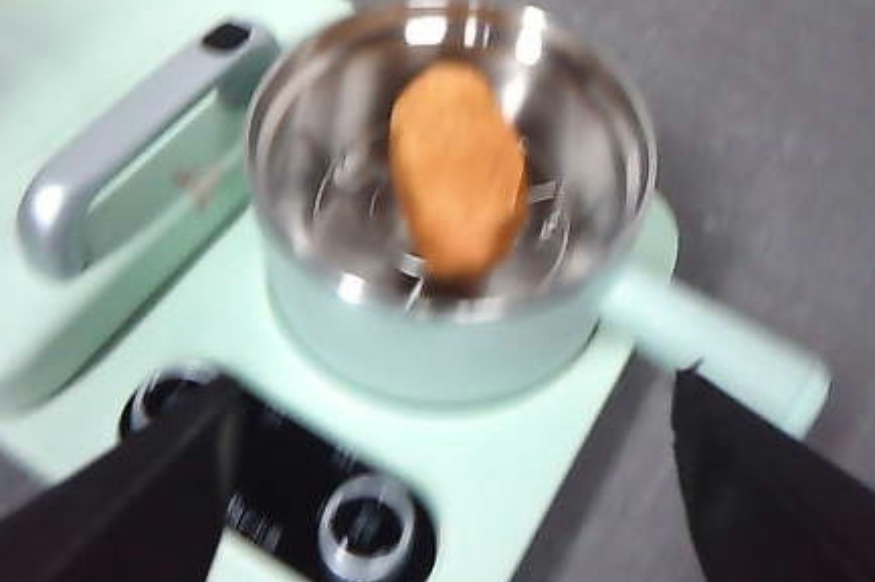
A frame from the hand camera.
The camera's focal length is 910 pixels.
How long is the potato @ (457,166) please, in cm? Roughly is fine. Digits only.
9
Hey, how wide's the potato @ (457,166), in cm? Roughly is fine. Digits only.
5
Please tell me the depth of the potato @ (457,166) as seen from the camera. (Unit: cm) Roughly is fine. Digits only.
34
